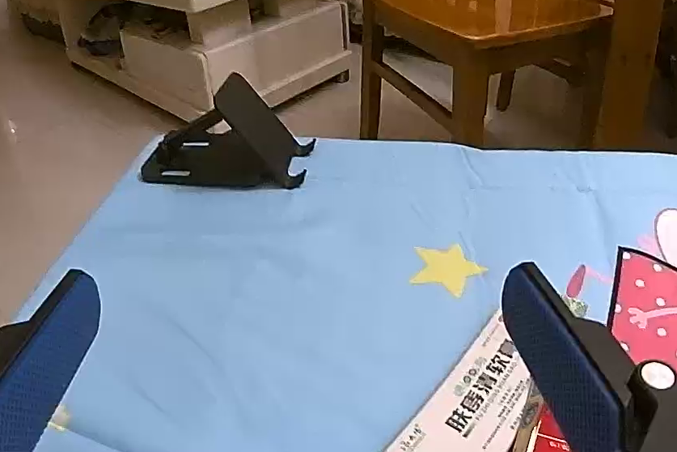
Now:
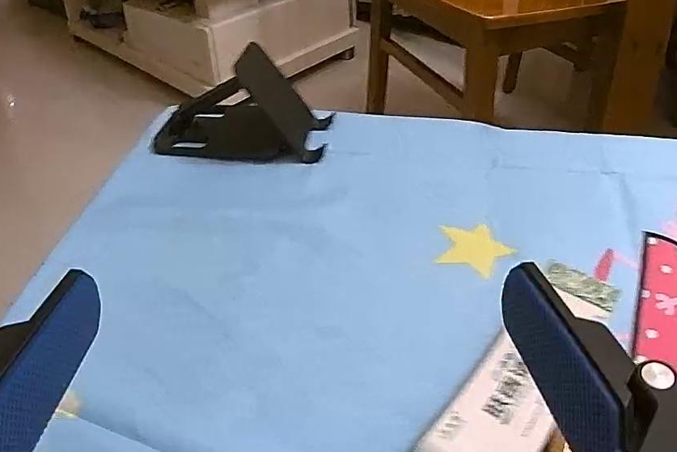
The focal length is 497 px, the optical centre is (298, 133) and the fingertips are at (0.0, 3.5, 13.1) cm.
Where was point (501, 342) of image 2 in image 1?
[467, 358]
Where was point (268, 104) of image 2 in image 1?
[250, 133]
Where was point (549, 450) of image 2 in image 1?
out of view
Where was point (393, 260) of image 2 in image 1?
[368, 281]
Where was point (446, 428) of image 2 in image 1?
[409, 440]
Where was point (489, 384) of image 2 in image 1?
[453, 398]
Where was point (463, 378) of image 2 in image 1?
[428, 393]
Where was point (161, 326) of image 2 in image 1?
[148, 345]
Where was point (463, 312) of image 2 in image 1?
[433, 328]
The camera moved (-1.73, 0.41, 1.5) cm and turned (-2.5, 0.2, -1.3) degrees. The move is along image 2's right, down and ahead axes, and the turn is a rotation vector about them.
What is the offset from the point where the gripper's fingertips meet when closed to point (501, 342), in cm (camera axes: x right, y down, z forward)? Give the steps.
Same point in image 1: (467, 358)
Lens distortion: too large to triangulate
Estimated depth: about 21.3 cm
Right of the camera: about 9.9 cm
Down from the camera: about 10.2 cm
Offset = (right, down, depth) - fingertips = (9.9, 10.2, 21.3) - (0.0, 3.5, 13.1) = (9.9, 6.7, 8.2) cm
Between the fingers? no
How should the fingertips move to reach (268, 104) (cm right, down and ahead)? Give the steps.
Same point in image 1: (250, 133)
Lens distortion: small
Corrected for the turn = (250, 133) rotated by (2.5, -0.2, 1.3) degrees = (248, 110)
Disparity in x = 248 - 268 = -20 px
Pixels from centre = 248 - 298 = -50 px
Depth = (focal length * move right - pixels from centre * move ahead) / disparity = (497 * (-1.73) - (-50) * 1.5) / (-20) = (-859.81 - (-75)) / (-20) = -784.81 / (-20) = 39.2 cm
Right of the camera = (x - centre x) * depth / focal length = (268 - 298) * 39.2 / 497 = -2.4 cm
Down from the camera = (y - centre y) * depth / focal length = (104 - 133) * 39.2 / 497 = -2.3 cm
Offset = (right, down, depth) - fingertips = (-2.4, -2.3, 39.2) - (0.0, 3.5, 13.1) = (-2.4, -5.8, 26.1) cm
Between the fingers? no
